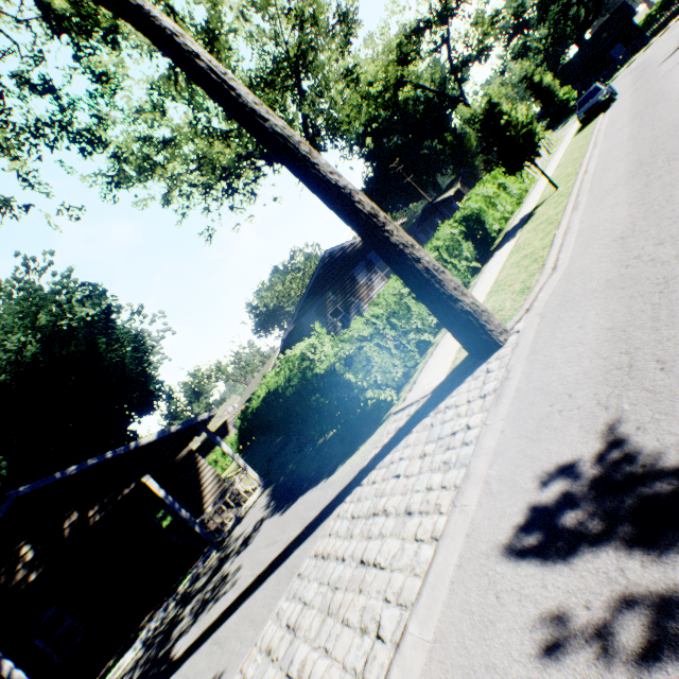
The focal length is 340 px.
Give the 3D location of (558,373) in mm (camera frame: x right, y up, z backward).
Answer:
(2901, -457, -4496)

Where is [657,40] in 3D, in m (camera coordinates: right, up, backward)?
(29.07, 27.33, -31.06)

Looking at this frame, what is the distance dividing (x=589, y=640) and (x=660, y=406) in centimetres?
200

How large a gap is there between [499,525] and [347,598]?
220cm

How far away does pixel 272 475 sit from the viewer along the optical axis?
14.5 m

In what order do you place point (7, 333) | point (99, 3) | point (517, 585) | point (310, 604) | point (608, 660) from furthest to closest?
point (7, 333) > point (99, 3) > point (310, 604) > point (517, 585) > point (608, 660)

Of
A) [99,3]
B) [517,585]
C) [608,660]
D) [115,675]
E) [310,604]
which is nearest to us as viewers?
[608,660]

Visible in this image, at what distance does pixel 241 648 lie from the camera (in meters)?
5.46

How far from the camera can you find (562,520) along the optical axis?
290 cm

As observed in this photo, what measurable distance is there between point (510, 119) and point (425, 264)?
10.8 m

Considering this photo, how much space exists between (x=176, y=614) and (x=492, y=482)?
1065cm

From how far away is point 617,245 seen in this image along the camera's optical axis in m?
6.02

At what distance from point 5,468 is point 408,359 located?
30.3 m

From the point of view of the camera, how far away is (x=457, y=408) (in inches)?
232

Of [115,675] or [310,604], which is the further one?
[115,675]

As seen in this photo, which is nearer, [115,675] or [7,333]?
[115,675]

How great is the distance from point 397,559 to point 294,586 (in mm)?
2567

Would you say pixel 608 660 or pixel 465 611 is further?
pixel 465 611

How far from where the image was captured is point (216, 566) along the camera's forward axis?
10344 millimetres

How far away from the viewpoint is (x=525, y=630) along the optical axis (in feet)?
8.13

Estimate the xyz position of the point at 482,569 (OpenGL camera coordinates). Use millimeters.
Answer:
(1321, -2126, -3143)

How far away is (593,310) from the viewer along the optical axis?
5.03 meters

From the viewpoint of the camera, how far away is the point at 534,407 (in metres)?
4.33
